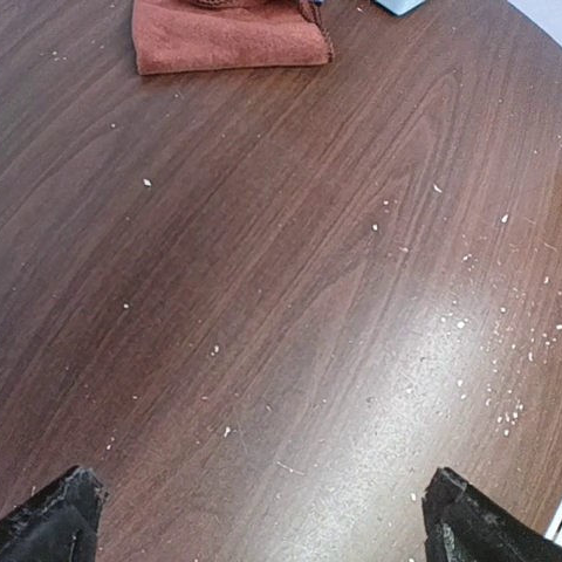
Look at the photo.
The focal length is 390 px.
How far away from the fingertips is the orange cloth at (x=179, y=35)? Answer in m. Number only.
0.286
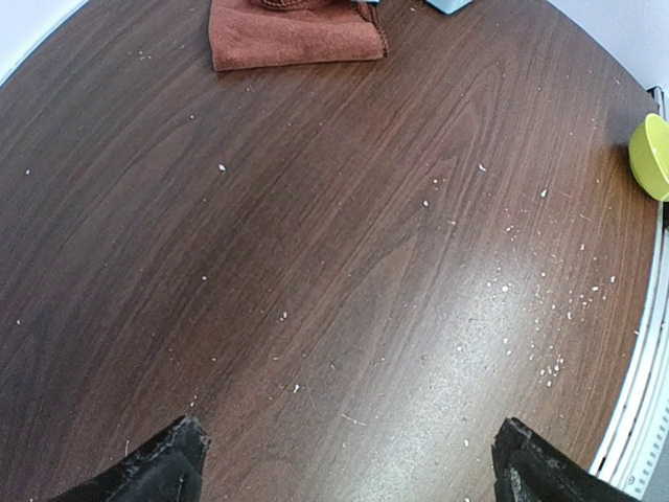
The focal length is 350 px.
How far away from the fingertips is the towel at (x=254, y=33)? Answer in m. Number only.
0.288
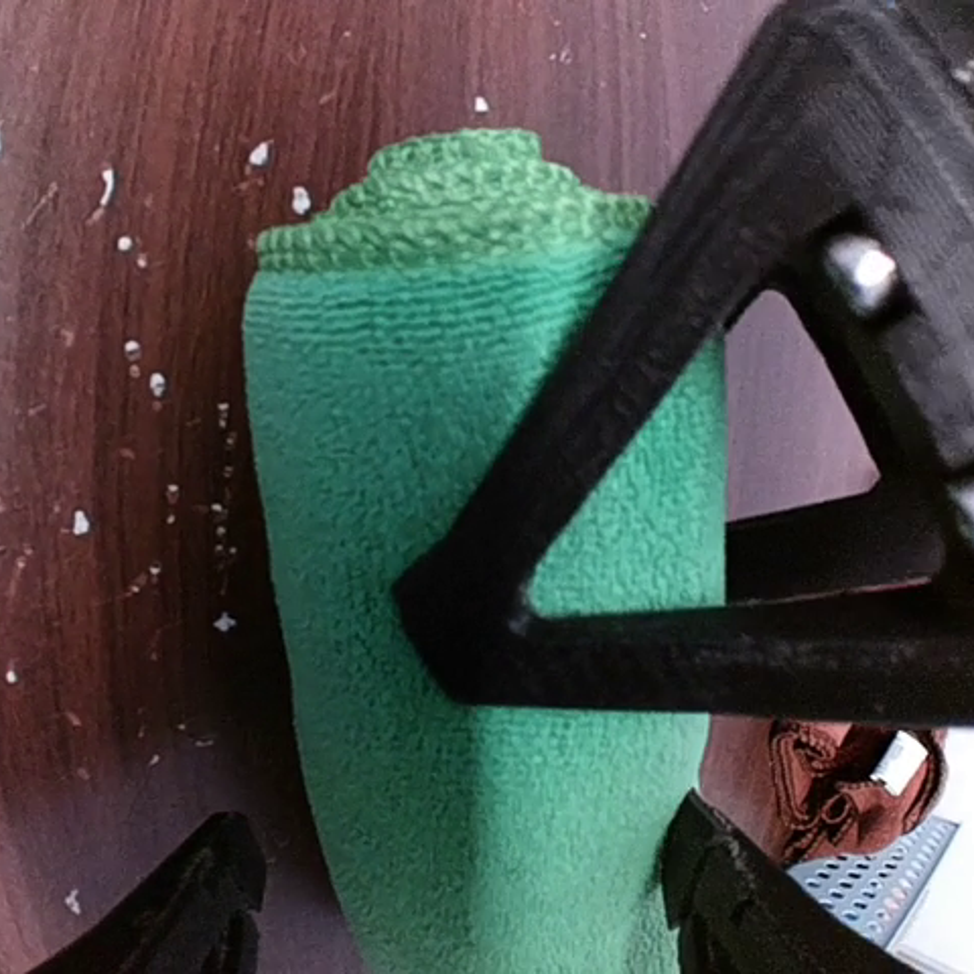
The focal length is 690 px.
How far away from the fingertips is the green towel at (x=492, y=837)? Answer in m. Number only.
0.016
